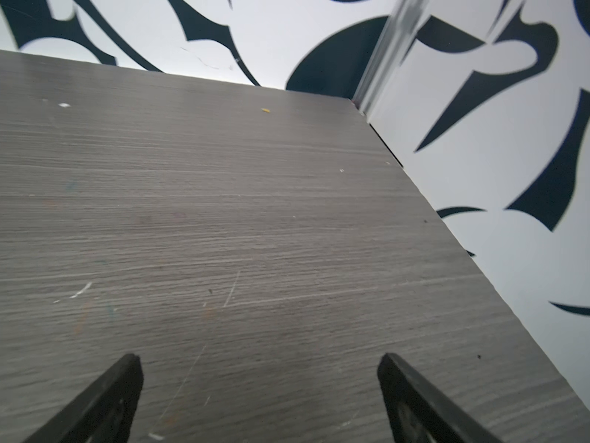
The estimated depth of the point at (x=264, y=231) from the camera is 0.210 m.
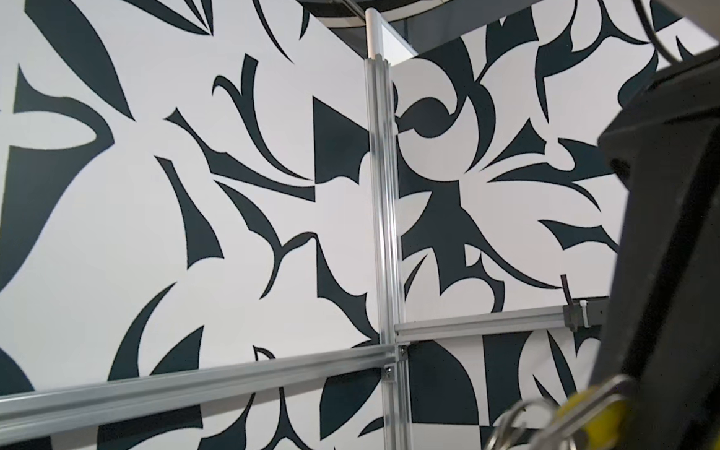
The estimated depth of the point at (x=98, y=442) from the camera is 0.414 m.
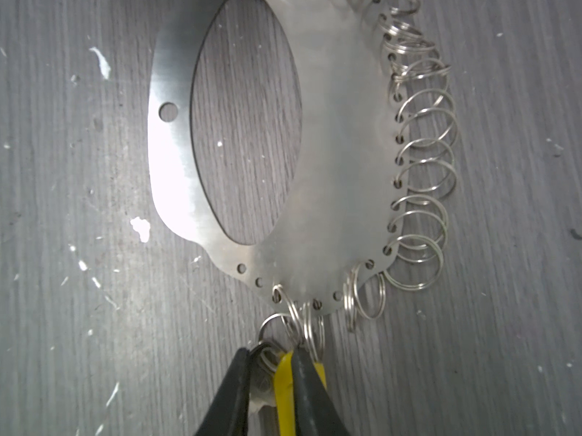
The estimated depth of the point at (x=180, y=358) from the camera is 0.100 m.
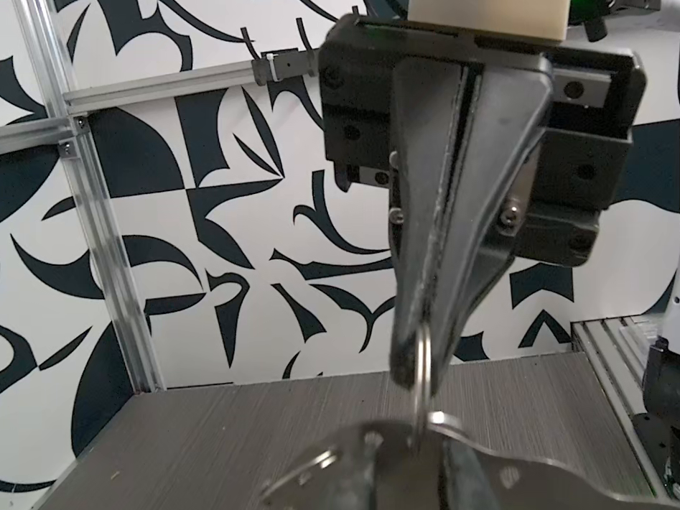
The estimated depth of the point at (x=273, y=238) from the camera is 0.795 m.
